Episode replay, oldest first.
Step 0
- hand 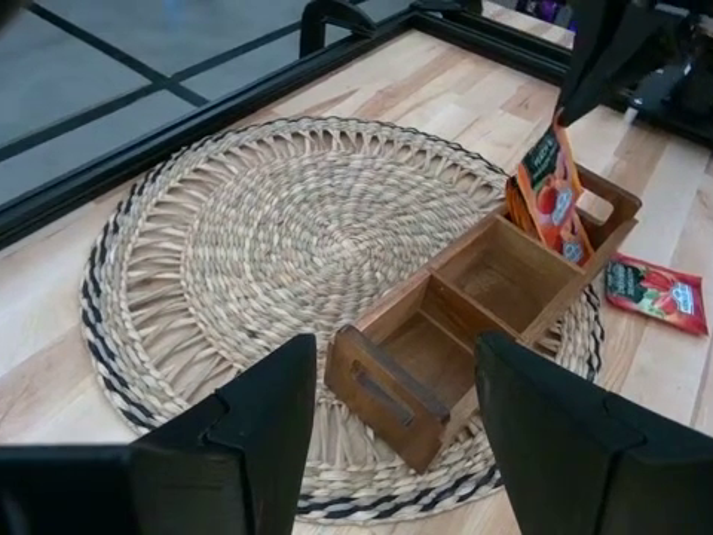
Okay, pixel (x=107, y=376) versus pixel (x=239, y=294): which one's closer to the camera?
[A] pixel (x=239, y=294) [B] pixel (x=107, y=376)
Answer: [B]
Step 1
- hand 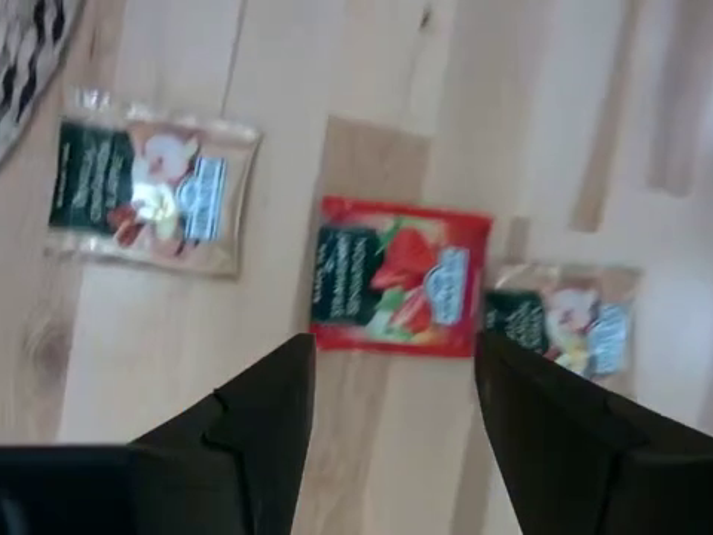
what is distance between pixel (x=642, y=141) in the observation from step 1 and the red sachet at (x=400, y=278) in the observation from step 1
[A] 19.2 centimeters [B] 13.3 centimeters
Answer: [B]
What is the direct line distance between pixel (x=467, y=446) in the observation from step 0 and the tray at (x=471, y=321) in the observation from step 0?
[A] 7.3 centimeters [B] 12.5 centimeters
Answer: [A]
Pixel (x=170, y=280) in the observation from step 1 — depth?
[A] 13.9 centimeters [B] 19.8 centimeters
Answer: [B]
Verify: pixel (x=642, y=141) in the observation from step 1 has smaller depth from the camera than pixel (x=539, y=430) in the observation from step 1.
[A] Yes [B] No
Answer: [B]
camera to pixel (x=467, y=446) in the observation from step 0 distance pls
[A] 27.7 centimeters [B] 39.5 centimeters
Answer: [A]
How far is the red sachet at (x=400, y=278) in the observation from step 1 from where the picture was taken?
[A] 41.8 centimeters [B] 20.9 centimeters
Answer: [B]
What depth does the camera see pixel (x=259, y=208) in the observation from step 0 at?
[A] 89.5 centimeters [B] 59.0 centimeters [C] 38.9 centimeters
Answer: [C]
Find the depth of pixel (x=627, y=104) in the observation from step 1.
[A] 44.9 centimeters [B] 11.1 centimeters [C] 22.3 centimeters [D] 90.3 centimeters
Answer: [C]
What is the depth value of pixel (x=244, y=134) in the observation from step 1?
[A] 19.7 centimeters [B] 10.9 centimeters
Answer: [A]
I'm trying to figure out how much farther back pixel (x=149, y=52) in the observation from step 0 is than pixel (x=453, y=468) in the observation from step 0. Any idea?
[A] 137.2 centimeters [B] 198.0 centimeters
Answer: [B]
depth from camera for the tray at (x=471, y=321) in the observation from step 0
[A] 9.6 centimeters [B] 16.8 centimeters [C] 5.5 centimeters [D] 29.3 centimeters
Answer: [D]
